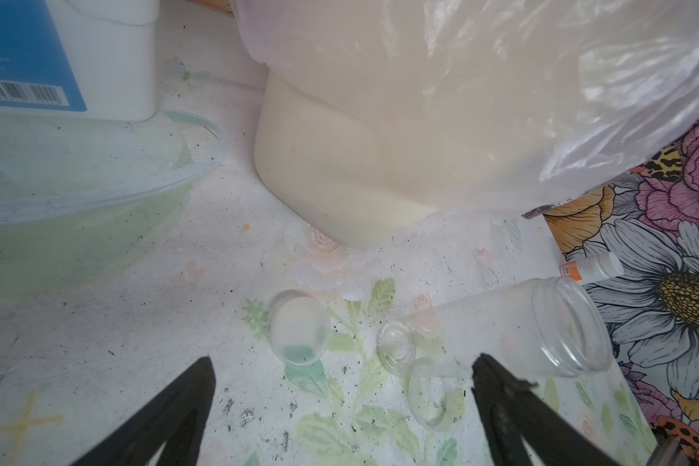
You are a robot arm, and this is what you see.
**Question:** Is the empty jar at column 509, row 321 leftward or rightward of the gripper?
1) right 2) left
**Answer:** 1) right

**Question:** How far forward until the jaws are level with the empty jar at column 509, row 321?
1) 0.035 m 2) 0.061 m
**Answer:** 2) 0.061 m

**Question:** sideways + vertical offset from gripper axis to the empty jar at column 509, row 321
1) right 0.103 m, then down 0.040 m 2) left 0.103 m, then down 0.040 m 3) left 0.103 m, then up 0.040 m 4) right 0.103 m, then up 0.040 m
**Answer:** 1) right 0.103 m, then down 0.040 m

